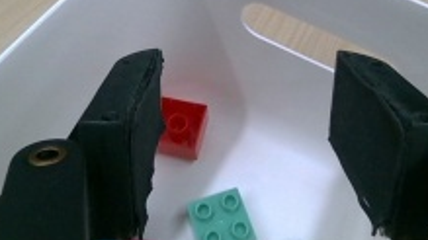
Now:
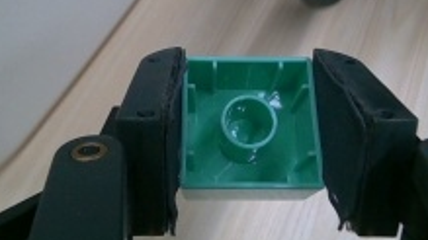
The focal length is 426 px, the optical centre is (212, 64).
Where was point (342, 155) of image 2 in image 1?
on the gripper
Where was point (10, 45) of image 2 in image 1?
out of view
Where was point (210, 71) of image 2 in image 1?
moved
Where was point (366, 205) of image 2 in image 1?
on the gripper
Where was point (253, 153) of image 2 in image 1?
out of view
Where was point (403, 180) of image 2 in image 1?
on the gripper
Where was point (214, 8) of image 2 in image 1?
out of view
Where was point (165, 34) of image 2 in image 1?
out of view
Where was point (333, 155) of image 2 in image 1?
on the gripper
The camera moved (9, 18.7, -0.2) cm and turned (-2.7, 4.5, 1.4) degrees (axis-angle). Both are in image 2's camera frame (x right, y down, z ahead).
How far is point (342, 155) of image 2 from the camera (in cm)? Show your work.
Match in image 1: it moves with the camera, so can't triangulate
Estimated depth ~ 8.1 cm
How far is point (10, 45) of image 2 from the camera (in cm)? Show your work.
Match in image 1: out of view, so can't triangulate
Estimated depth ~ 13.4 cm
